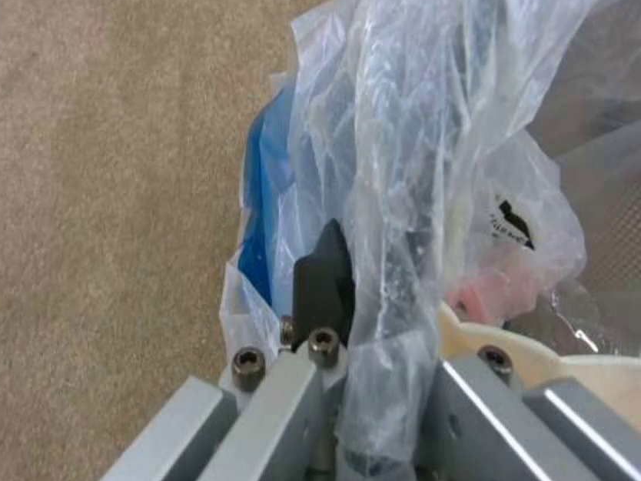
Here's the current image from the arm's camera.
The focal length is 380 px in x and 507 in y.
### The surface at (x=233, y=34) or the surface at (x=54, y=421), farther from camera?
surface at (x=233, y=34)

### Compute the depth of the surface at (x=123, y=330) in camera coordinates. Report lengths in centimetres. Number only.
34

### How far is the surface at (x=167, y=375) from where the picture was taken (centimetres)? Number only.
34

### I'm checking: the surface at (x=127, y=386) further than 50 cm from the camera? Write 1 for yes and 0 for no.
0

